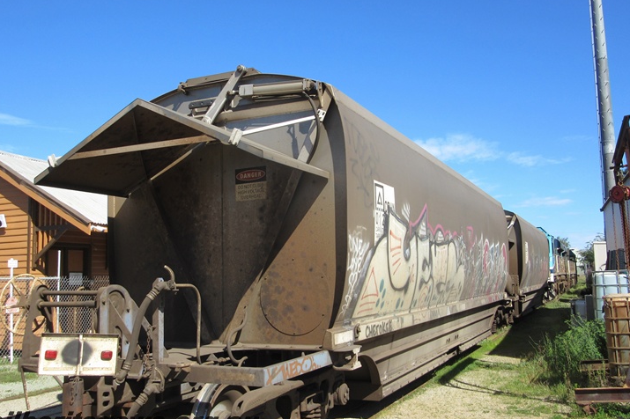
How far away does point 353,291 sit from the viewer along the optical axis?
5.41 metres

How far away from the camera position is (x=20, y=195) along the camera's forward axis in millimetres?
14213

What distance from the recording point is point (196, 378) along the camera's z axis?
4560mm

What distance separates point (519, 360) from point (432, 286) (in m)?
4.56

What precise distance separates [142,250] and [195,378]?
2.25 meters

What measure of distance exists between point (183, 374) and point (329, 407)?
1905 mm

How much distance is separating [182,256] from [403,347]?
2.96 meters

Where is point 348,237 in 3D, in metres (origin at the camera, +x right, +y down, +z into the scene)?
(0.31, 0.26, 5.20)

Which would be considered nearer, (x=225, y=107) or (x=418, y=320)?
(x=225, y=107)

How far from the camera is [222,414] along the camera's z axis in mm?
4706

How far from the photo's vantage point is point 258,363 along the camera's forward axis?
5603mm

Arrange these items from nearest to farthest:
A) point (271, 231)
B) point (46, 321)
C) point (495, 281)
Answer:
point (46, 321) → point (271, 231) → point (495, 281)

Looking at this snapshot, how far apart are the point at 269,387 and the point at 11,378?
7708 millimetres

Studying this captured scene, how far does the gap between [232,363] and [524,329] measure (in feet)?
44.0

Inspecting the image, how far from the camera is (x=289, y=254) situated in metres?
5.52

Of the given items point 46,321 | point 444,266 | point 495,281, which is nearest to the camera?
point 46,321

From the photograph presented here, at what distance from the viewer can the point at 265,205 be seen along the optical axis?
569 centimetres

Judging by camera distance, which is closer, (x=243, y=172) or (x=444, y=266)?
(x=243, y=172)

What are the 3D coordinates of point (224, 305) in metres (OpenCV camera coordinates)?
(-0.93, 0.98, 5.83)

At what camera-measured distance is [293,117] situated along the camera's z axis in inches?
224

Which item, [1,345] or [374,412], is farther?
[1,345]

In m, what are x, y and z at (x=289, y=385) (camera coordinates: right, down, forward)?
(-0.22, 1.52, 4.87)

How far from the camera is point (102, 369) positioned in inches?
165
